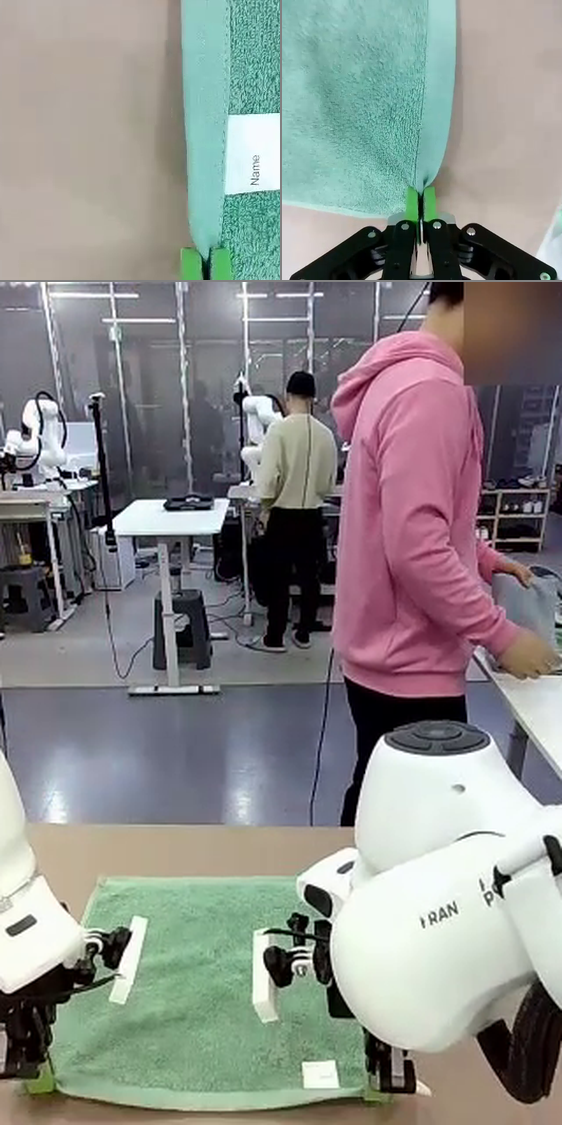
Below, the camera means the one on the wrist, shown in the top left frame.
Report the depth value at the white label at pixel (x=263, y=153).
Options: 5.7 inches | 9.4 inches
5.7 inches

How far is the surface at (x=50, y=217) from where the picture was taken?
Options: 6.6 inches | 12.4 inches
6.6 inches

Tell me which of the surface at (x=65, y=129) and the surface at (x=279, y=17) is more distant from the lens.
Options: the surface at (x=279, y=17) | the surface at (x=65, y=129)
the surface at (x=65, y=129)

What distance separates the surface at (x=203, y=161) from the camera?
Options: 2.9 inches | 5.8 inches
5.8 inches

